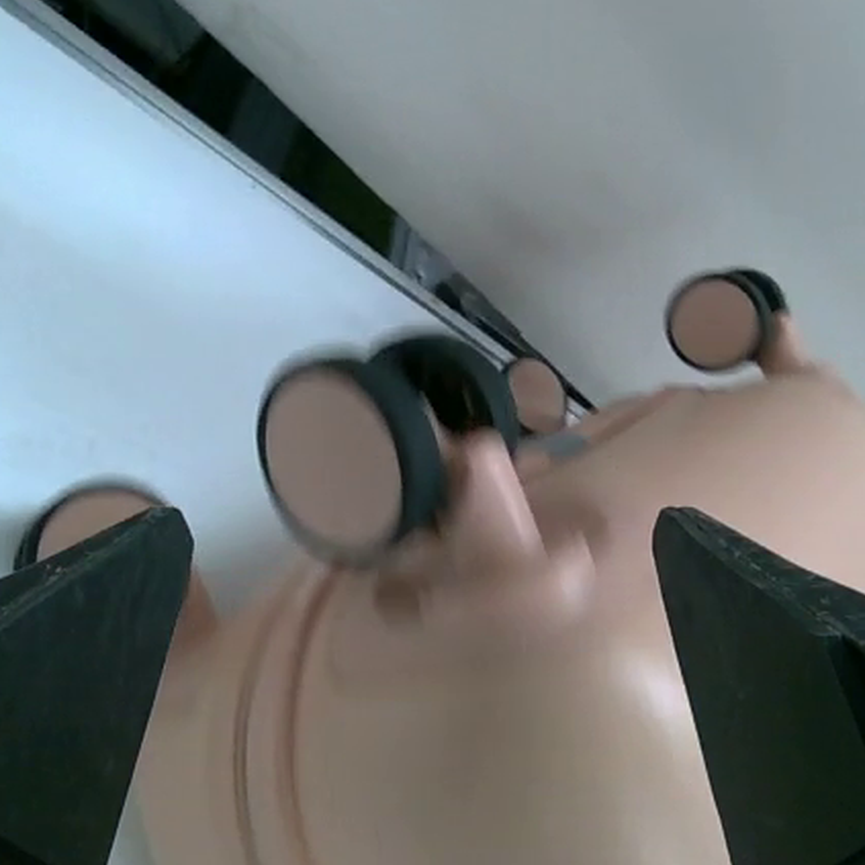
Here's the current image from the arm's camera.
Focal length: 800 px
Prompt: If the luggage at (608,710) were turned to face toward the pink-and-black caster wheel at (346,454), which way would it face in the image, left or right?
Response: Left

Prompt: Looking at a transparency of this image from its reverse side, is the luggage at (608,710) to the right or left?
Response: Left

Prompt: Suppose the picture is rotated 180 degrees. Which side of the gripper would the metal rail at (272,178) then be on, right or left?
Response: Right

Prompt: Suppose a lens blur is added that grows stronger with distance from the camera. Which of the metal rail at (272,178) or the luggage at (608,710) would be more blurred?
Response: The metal rail

